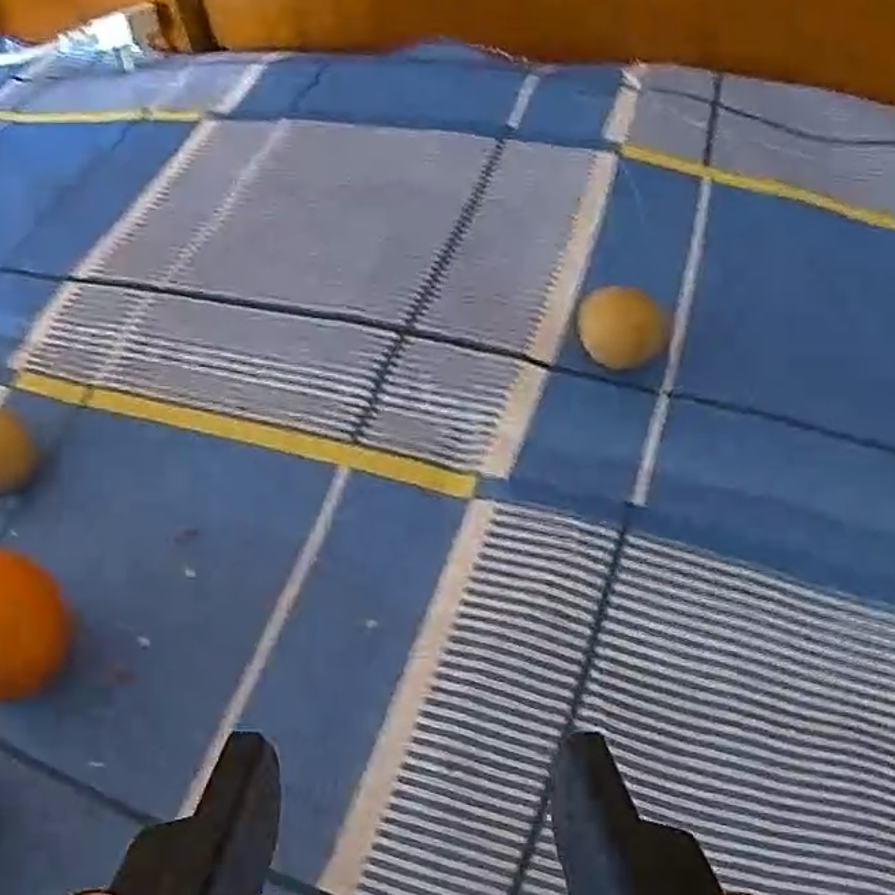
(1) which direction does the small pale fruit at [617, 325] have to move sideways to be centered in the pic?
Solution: left
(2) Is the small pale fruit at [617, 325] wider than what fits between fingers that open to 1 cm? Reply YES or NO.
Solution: YES
